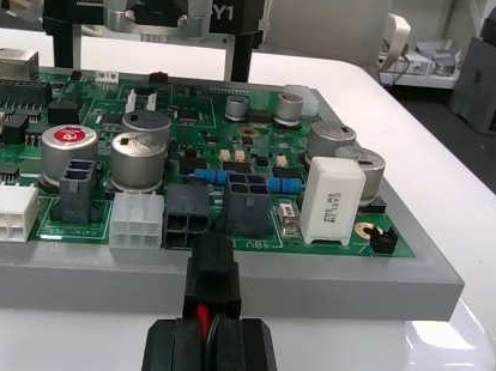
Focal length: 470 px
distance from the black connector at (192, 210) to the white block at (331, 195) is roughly four centimetres
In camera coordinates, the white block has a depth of thirteen centimetres.
